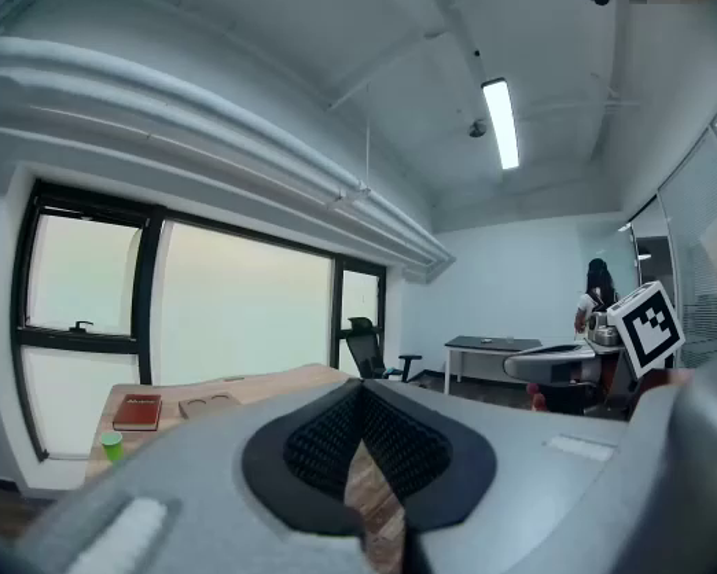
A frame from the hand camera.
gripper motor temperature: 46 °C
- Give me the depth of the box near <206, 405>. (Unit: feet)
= 2.2
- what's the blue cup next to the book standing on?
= The cup is green, not blue, and it's on the wooden table.
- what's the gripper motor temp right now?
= 46 °C
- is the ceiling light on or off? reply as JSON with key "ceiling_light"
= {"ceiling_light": "on"}
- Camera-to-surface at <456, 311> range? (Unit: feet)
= 10.3
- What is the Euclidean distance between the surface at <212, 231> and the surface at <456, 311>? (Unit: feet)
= 10.9
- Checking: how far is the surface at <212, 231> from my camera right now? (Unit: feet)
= 4.3
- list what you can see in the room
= A wooden table with a red book and a green cup, an office chair, a dark-topped desk, windows, ceiling pipes, a light, a person and a black and white marker.
